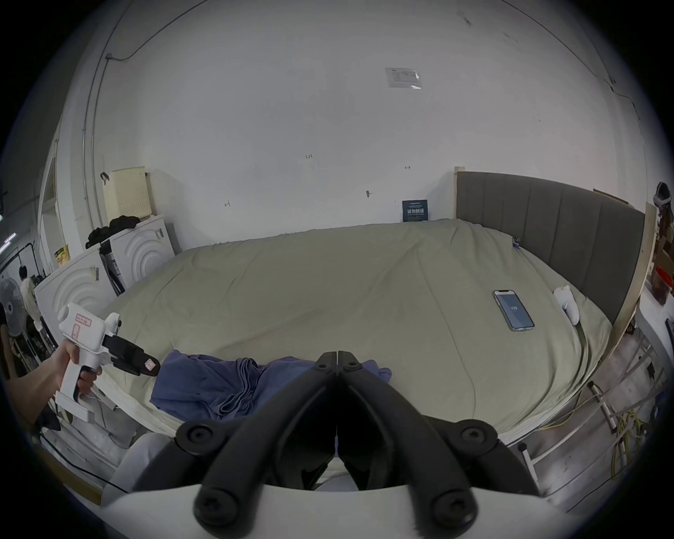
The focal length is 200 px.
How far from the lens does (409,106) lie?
0.930 metres

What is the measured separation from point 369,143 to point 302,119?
451mm

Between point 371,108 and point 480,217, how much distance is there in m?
0.908

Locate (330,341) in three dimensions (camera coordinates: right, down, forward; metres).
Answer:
(-0.013, 0.145, 0.382)

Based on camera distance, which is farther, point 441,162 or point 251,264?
point 441,162

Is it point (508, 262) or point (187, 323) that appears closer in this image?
point (187, 323)

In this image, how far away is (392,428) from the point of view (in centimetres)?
4.9

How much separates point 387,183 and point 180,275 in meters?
1.303

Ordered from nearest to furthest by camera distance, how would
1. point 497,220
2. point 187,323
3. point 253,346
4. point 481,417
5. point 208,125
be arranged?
point 481,417, point 253,346, point 187,323, point 497,220, point 208,125

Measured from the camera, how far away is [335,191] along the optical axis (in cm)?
121.2

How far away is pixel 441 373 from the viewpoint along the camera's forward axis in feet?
0.910

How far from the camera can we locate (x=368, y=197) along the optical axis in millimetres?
1221

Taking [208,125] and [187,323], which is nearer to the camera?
[187,323]

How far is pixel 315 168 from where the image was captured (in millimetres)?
1154

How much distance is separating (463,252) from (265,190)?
3.948ft

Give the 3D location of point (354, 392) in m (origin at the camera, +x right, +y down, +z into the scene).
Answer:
(0.007, 0.051, 0.072)

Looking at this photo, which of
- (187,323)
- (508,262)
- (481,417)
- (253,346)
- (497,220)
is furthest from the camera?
(497,220)

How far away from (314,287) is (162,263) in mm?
1423

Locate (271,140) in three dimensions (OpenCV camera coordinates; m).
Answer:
(-0.428, -0.834, 1.071)

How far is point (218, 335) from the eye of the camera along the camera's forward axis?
41.6 centimetres

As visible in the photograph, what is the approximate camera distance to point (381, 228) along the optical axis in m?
1.053

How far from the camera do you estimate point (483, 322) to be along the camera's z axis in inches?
13.88

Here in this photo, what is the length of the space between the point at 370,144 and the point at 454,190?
2.112 feet
